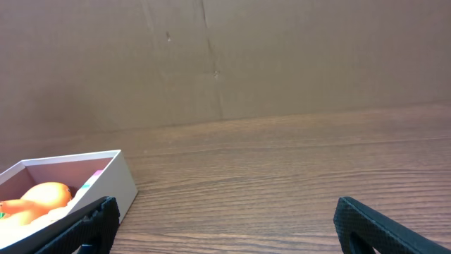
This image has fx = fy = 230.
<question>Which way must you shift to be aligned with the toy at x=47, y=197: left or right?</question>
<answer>Left.</answer>
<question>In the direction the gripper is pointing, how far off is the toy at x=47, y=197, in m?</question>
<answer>0.202 metres.</answer>
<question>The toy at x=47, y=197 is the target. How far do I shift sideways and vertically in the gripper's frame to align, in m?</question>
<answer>Left: 0.277 metres / down: 0.177 metres.</answer>
